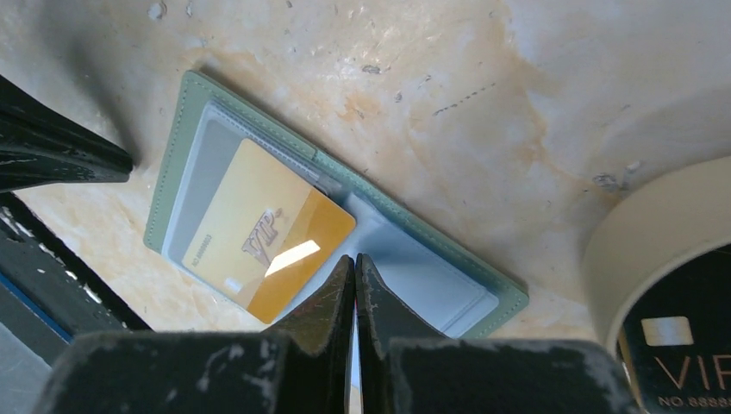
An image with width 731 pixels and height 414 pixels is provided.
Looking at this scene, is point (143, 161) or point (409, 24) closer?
point (409, 24)

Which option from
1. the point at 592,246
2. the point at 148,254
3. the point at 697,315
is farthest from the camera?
the point at 148,254

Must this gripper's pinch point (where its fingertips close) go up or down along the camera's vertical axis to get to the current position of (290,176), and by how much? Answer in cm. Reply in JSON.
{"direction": "up", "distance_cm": 3.4}

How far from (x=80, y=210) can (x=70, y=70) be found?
0.082m

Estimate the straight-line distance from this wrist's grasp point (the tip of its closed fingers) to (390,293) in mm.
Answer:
49

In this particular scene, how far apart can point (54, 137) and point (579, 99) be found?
0.184 meters

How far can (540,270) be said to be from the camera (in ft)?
0.467

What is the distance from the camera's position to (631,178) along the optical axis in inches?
4.66

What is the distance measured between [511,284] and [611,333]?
0.046m

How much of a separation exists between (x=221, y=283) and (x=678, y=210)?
180mm

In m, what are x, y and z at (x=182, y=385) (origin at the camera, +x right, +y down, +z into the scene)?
(-0.015, 0.015, 0.031)

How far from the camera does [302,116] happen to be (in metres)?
0.141

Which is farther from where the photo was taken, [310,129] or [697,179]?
[310,129]

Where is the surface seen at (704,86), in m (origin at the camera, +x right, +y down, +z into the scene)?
(0.094, -0.034, 0.102)

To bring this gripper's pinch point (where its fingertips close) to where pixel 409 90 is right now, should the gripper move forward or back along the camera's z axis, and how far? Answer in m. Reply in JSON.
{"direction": "back", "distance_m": 0.024}

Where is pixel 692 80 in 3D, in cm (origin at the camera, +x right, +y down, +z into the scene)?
(9.1, -3.6, 10.2)

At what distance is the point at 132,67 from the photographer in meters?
0.153

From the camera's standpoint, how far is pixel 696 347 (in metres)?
0.106

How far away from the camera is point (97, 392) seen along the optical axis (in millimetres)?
30

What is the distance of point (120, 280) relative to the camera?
228mm

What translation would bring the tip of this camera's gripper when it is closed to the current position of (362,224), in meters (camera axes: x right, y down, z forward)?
(0.003, -0.014, 0.003)

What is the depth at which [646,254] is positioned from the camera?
0.099 m

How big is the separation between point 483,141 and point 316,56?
2.53 inches

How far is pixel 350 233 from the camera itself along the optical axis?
0.152 meters

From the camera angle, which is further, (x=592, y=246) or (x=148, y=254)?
(x=148, y=254)

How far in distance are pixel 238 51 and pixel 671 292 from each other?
0.527ft

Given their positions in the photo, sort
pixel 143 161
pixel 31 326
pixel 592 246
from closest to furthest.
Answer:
1. pixel 592 246
2. pixel 143 161
3. pixel 31 326
